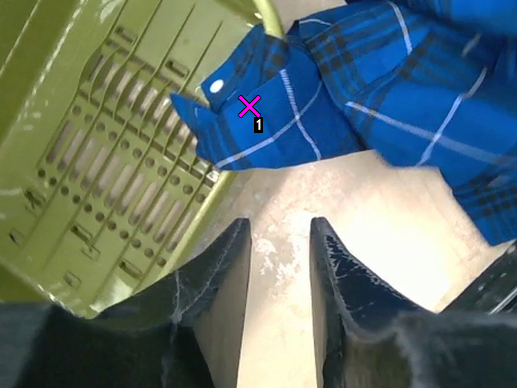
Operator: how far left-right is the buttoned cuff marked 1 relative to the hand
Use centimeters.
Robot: 2.3 to the left
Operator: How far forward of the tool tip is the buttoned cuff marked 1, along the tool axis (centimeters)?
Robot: 10.6
